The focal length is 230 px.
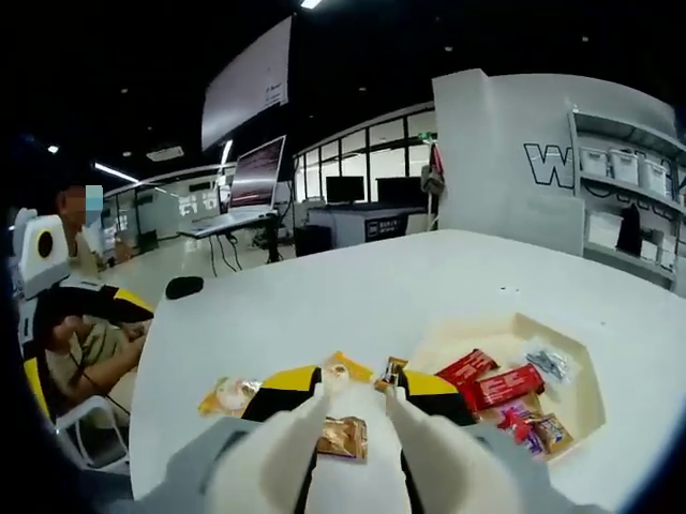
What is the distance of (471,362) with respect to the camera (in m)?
0.19

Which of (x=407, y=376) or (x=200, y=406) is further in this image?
(x=200, y=406)

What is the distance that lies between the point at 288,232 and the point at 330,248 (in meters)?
2.21

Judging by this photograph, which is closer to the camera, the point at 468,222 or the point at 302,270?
the point at 302,270

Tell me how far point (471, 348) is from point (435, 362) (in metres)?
0.06

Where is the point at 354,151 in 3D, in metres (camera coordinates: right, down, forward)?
(-0.047, -2.482, 4.334)

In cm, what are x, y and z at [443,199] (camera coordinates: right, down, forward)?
(103.7, -82.8, 248.4)

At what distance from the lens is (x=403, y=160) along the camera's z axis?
140.28 inches

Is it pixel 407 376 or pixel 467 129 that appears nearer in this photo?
pixel 407 376

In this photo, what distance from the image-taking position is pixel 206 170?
4.24m

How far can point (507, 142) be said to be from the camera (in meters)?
1.78

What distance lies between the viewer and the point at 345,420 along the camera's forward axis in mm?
150

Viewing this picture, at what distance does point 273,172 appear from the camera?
0.61m

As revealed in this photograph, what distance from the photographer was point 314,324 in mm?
305

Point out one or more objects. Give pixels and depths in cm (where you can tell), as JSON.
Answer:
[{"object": "brown packet", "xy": [343, 437], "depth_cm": 13.3}, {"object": "tray", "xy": [450, 339], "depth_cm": 22.9}, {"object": "person", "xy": [75, 343]}]

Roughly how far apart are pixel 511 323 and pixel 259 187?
0.74m

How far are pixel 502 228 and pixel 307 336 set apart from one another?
2545 mm

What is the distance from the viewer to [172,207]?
12.670ft
